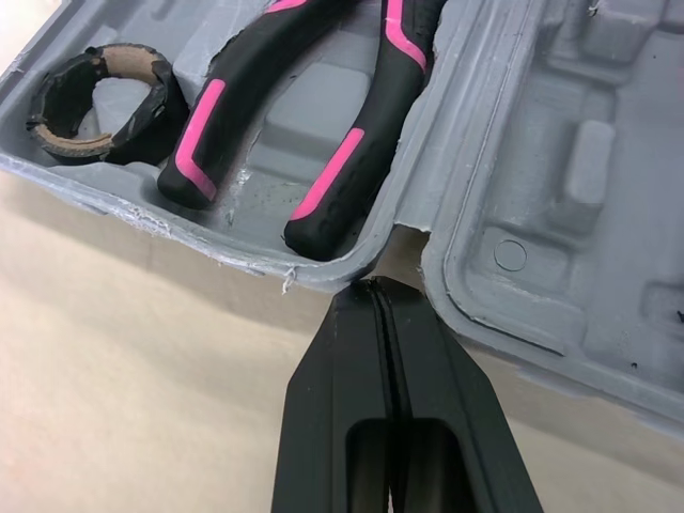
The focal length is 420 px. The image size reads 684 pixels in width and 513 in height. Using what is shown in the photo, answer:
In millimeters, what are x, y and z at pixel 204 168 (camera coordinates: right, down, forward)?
(-35, -22, 107)

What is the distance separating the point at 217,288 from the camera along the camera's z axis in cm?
11.0

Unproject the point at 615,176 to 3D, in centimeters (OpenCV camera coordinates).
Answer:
(6.4, -1.9, 9.7)

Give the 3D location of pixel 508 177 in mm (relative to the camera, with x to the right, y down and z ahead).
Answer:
(38, -18, 97)

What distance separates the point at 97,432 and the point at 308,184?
81 millimetres

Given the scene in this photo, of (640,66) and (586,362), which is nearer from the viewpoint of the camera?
(586,362)

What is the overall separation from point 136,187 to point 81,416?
0.193 ft

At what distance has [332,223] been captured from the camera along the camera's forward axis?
97 mm

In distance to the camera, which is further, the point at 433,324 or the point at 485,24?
the point at 485,24

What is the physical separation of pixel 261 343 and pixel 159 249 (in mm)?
40

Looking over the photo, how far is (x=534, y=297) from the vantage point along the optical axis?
8.3 centimetres

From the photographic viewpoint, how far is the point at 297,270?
0.088m

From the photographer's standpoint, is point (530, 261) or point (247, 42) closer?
point (530, 261)

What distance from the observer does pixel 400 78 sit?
10.5 cm

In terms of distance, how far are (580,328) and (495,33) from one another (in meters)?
0.076

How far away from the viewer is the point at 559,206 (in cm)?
9.5

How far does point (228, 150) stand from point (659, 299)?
10.9 cm

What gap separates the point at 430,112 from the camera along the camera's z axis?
0.097 meters

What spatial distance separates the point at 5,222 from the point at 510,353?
0.146m

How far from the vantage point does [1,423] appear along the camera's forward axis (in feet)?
0.347

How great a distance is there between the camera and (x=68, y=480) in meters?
0.098
